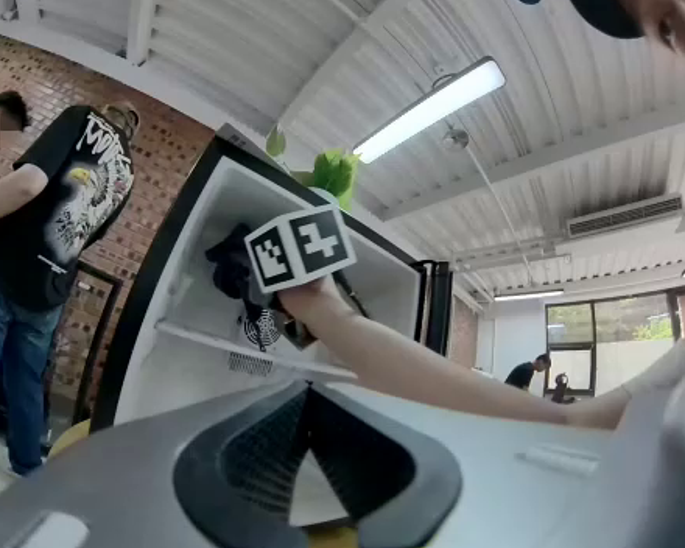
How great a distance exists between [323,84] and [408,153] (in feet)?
3.42

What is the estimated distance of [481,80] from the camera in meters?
1.01

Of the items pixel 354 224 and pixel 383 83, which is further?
pixel 383 83

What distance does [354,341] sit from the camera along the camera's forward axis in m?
0.25

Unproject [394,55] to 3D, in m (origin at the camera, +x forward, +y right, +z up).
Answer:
(1.264, 0.408, 1.483)

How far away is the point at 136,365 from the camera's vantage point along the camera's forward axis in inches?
6.02

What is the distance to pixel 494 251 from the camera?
3.18 metres

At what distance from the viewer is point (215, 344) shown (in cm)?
23.8

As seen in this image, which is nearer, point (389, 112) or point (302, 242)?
point (302, 242)

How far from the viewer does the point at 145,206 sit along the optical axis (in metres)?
1.21

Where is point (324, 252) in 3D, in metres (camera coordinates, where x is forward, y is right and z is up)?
(0.227, -0.017, 0.020)

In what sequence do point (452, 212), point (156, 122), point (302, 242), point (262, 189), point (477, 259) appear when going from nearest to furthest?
point (302, 242) < point (262, 189) < point (156, 122) < point (452, 212) < point (477, 259)

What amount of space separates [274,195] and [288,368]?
1.148ft

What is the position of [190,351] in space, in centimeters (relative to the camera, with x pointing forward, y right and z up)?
(34.4, -25.6, -13.6)

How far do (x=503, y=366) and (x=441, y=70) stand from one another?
4.43 m

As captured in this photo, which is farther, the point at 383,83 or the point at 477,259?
the point at 477,259

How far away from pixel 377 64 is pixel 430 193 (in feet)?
4.88

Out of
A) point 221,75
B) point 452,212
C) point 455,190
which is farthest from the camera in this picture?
point 452,212

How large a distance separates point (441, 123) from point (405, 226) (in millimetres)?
1570

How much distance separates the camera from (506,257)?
3.06 m

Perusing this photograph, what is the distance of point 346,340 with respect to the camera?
0.25 metres

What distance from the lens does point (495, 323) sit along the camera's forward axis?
407.3cm

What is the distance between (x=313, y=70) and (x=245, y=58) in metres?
0.56
